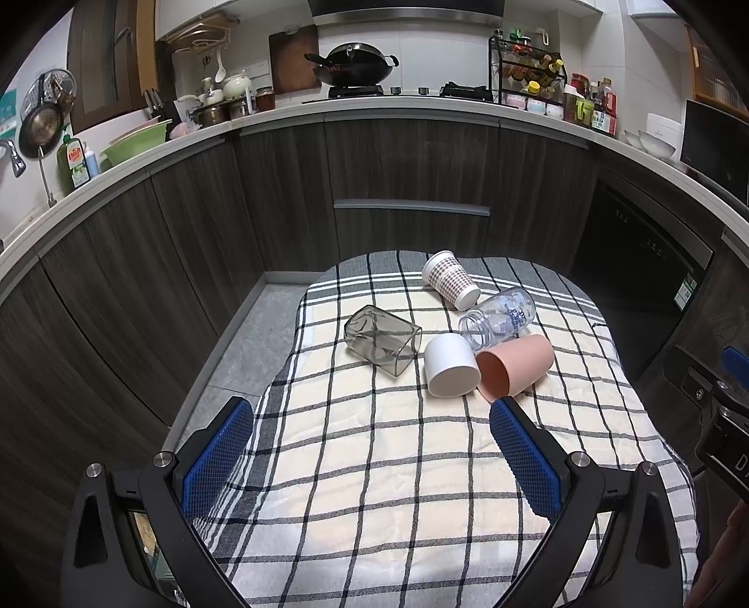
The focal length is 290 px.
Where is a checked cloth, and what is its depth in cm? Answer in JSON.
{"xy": [368, 490], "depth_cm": 27.8}
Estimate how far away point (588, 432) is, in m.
0.295
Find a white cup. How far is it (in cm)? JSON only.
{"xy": [451, 368], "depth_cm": 32.4}
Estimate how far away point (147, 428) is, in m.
0.607
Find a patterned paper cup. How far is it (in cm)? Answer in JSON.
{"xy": [443, 271], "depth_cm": 47.8}
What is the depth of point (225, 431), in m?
0.083
